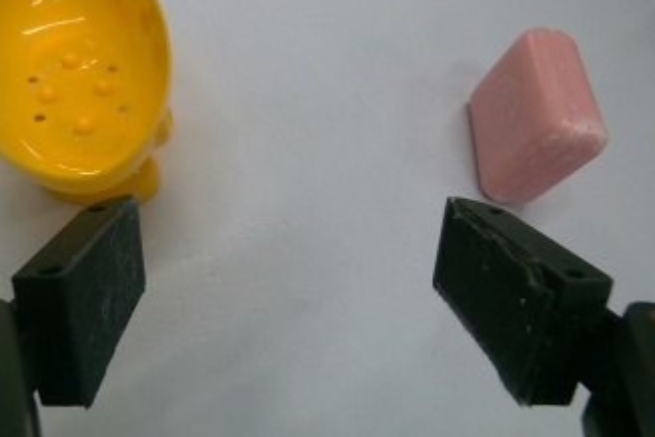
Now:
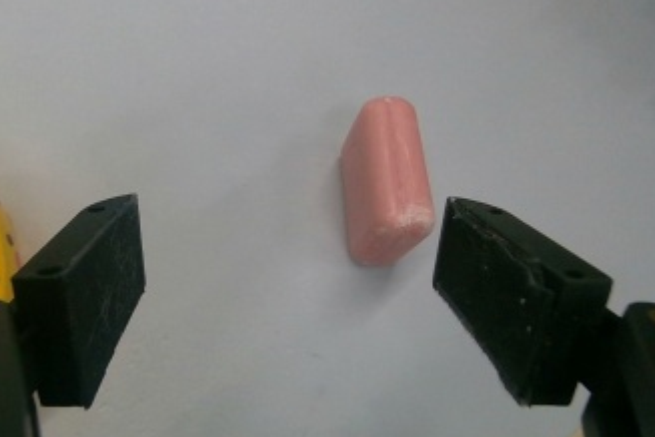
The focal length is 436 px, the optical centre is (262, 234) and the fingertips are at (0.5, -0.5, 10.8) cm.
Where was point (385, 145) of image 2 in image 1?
[549, 64]
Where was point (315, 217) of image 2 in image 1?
[442, 149]
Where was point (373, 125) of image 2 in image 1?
[533, 49]
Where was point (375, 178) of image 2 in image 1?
[540, 91]
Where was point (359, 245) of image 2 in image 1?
[500, 171]
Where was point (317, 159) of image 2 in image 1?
[443, 101]
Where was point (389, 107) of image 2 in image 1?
[551, 36]
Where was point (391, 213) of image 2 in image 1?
[563, 120]
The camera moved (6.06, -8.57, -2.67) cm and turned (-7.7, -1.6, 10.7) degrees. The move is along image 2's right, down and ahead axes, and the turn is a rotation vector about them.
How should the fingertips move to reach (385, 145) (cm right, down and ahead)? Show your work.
Match in image 1: (549, 64)
Lens distortion: small
Without the rotation = (549, 64) rotated by (7.7, 1.6, -10.7) degrees = (543, -70)
Disparity in y = -70 - 145 = -215 px
Pixels from centre = -70 - 234 = -304 px
Depth = (focal length × move down - pixels from centre × move ahead) / disparity = (436 × (-8.57) - (-304) × (-2.67)) / (-215) = (-3736.52 - 811.68) / (-215) = -4548.2 / (-215) = 21.2 cm
Right of the camera = (x - centre x) × depth / focal length = (385 - 262) × 21.2 / 436 = 6.0 cm
Down from the camera = (y - centre y) × depth / focal length = (145 - 234) × 21.2 / 436 = -4.3 cm
From the fingertips = (right, down, depth) - fingertips = (6.0, -4.3, 21.2) - (0.5, -0.5, 10.8) = (5.5, -3.8, 10.4) cm
Is that point where the fingertips would close? no
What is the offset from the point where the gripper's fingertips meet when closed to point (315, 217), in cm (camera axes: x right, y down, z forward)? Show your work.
Match in image 1: (442, 149)
Lens distortion: small
Without the rotation = (442, 149) rotated by (7.7, 1.6, -10.7) degrees = (439, 50)
Disparity in y = 50 - 217 = -167 px
Pixels from centre = 50 - 234 = -184 px
Depth = (focal length × move down - pixels from centre × move ahead) / disparity = (436 × (-8.57) - (-184) × (-2.67)) / (-167) = (-3736.52 - 491.28) / (-167) = -4227.8 / (-167) = 25.3 cm
Right of the camera = (x - centre x) × depth / focal length = (315 - 262) × 25.3 / 436 = 3.1 cm
Down from the camera = (y - centre y) × depth / focal length = (217 - 234) × 25.3 / 436 = -1.0 cm
From the fingertips = (right, down, depth) - fingertips = (3.1, -1.0, 25.3) - (0.5, -0.5, 10.8) = (2.6, -0.5, 14.5) cm
Is that point where the fingertips would close? no
